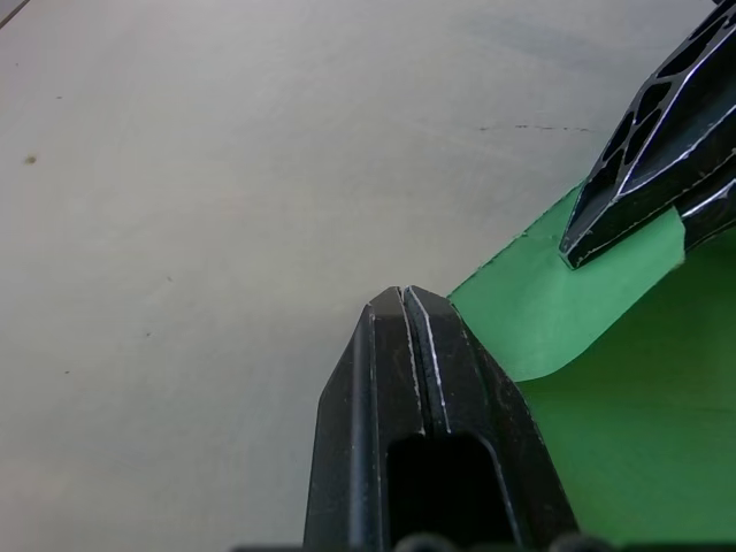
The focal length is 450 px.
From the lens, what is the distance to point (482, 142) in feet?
0.41

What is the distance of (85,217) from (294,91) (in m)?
0.07

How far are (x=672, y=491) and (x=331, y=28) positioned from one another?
0.15 meters

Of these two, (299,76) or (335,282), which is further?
(299,76)

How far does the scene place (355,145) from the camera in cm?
12.6

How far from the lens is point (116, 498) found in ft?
0.29

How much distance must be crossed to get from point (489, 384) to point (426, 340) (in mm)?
12

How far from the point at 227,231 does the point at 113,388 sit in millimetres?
45

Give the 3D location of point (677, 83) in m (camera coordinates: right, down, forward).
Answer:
(0.058, -0.036, 0.084)

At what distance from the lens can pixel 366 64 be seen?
140mm

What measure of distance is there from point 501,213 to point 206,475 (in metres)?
0.09

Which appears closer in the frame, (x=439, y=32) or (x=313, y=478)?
(x=313, y=478)

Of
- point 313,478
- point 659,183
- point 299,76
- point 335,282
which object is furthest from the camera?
point 299,76

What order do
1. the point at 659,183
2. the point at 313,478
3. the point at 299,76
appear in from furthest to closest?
1. the point at 299,76
2. the point at 659,183
3. the point at 313,478

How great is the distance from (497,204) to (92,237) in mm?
106

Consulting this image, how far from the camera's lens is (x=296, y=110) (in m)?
0.13

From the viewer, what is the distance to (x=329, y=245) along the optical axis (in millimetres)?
112

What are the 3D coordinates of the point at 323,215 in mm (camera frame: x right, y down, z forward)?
(-11, -15, 117)

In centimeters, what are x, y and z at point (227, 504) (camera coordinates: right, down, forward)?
(-2.7, 4.4, 8.6)

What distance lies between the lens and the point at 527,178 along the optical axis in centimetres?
11.6

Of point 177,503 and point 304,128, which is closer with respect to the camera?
point 177,503

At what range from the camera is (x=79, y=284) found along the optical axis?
0.367 ft

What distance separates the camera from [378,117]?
13.0 centimetres
